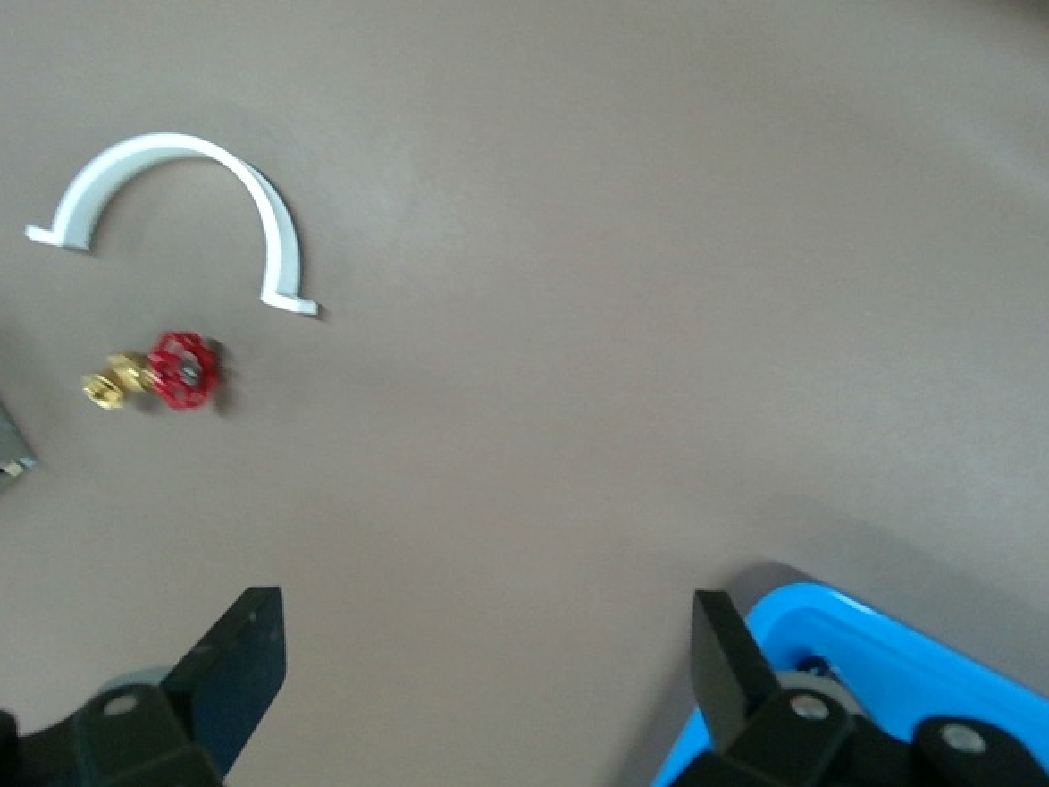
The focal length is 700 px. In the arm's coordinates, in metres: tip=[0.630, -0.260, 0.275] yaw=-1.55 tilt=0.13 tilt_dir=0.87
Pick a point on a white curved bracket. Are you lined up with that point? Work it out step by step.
White curved bracket: at (122, 161)
Going straight down, the gripper lands at: (559, 460)
Offset right in the picture: about -0.287 m
Offset up in the picture: about 0.201 m
Picture right, in the arm's axes = (cos(yaw), sin(yaw)) = (cos(-1.55), sin(-1.55)) = (0.021, -1.000)
Picture up, in the arm's axes = (-sin(yaw), cos(yaw)) = (1.000, 0.021)
Move = offset right * picture right + offset up * picture up = -0.287 * (0.021, -1.000) + 0.201 * (1.000, 0.021) = (0.195, 0.291) m
Target = tip + move = (0.630, -0.260) + (0.195, 0.291) = (0.825, 0.031) m
Length of the move = sqrt(0.195^2 + 0.291^2) = 0.350 m
Lined up (within 0.02 m)? 0.350 >= 0.02, so no
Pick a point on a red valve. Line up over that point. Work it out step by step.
Red valve: at (181, 358)
Going straight down, the gripper lands at: (559, 460)
Offset right in the picture: about -0.237 m
Offset up in the picture: about 0.069 m
Picture right, in the arm's axes = (cos(yaw), sin(yaw)) = (cos(-1.55), sin(-1.55)) = (0.021, -1.000)
Picture up, in the arm's axes = (-sin(yaw), cos(yaw)) = (1.000, 0.021)
Move = offset right * picture right + offset up * picture up = -0.237 * (0.021, -1.000) + 0.069 * (1.000, 0.021) = (0.064, 0.238) m
Target = tip + move = (0.630, -0.260) + (0.064, 0.238) = (0.694, -0.022) m
Length of the move = sqrt(0.064^2 + 0.238^2) = 0.246 m
Lined up before moving (within 0.02 m)? 0.246 >= 0.02, so no
